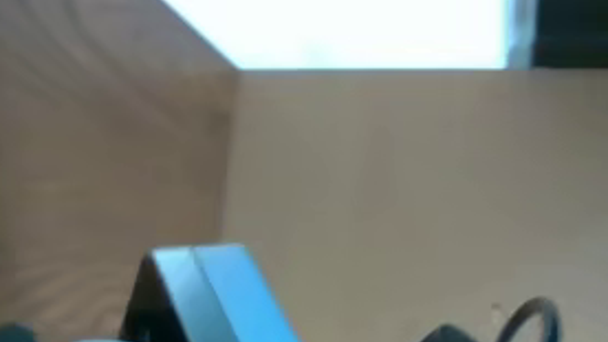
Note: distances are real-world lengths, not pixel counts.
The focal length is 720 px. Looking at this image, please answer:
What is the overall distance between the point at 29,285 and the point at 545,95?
2.060ft

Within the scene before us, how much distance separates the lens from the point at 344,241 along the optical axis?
2.976 ft

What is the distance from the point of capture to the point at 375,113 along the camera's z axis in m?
0.932

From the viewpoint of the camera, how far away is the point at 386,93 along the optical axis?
0.934 m

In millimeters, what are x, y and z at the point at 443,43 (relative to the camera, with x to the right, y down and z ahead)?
(162, -147, 846)

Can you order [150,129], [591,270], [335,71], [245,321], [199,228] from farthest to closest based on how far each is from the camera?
1. [335,71]
2. [199,228]
3. [591,270]
4. [150,129]
5. [245,321]

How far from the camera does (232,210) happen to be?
37.59 inches

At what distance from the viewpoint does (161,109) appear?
791 millimetres

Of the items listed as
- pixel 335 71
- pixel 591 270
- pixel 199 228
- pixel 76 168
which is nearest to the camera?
pixel 76 168

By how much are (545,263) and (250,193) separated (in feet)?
1.254

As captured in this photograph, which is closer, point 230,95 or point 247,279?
point 247,279

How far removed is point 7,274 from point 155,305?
1.497ft

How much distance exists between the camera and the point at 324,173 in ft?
3.058

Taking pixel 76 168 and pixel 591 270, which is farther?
pixel 591 270

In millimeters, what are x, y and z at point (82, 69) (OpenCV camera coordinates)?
(-197, -89, 642)

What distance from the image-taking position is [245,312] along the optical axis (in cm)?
14.6

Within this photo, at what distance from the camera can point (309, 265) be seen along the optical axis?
0.913 m

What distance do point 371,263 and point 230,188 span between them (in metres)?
0.216

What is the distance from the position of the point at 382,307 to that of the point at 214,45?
389 millimetres

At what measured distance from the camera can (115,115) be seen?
697 millimetres

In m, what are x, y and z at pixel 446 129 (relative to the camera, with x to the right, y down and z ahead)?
(0.177, -0.051, 0.904)

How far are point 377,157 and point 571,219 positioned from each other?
0.806 ft

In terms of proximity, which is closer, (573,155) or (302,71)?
(573,155)
